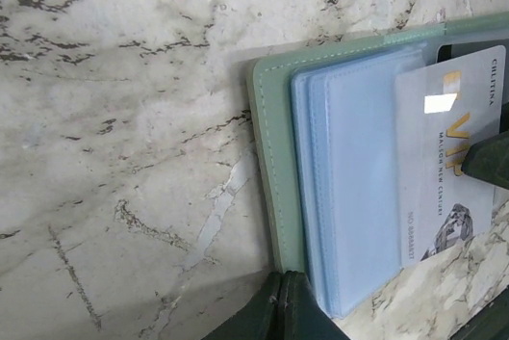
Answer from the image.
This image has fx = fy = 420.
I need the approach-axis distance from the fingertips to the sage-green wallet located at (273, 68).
I'd say 0.029 meters.
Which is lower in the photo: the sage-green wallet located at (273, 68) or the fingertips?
In the photo, the fingertips appear lower than the sage-green wallet located at (273, 68).
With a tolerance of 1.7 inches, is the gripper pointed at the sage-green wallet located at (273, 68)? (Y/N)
N
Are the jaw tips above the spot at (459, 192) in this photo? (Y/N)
N.
